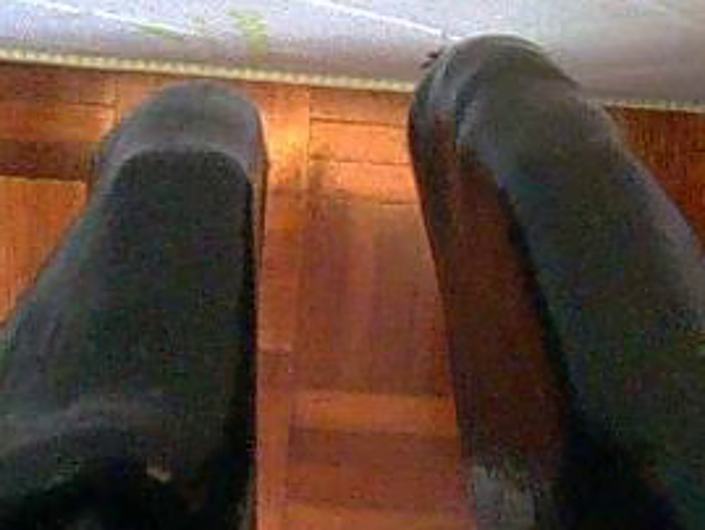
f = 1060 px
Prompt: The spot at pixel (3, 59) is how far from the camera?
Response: Around 65.8 centimetres.

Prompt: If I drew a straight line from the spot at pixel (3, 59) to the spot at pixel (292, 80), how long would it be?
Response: Around 18.2 centimetres.

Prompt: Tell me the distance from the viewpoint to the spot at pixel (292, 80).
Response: Around 67.0 centimetres.

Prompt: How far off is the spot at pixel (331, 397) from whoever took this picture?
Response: Around 70.5 centimetres.

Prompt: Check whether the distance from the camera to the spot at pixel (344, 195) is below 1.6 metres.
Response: Yes.

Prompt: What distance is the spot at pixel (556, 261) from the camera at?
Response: Around 7.0 centimetres.

